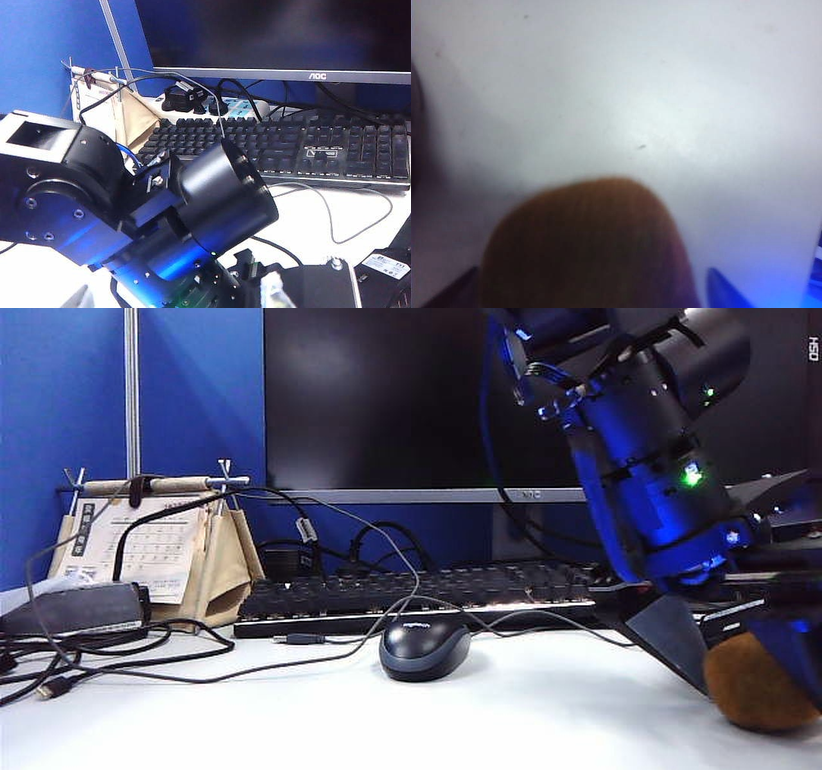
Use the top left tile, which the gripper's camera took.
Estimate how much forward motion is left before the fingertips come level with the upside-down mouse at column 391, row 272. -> ~15.9cm
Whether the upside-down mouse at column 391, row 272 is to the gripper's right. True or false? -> True
